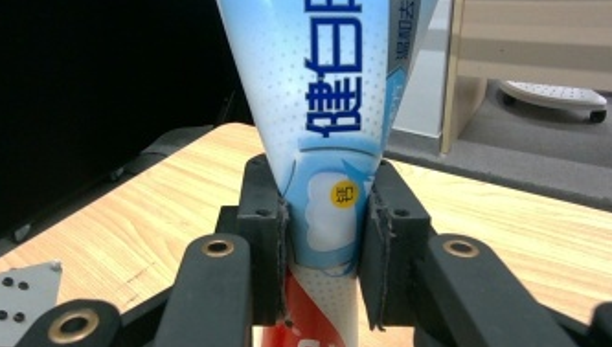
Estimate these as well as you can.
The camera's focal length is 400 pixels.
* **farther one between the surface at 10,4 and the toothpaste tube:** surface at 10,4
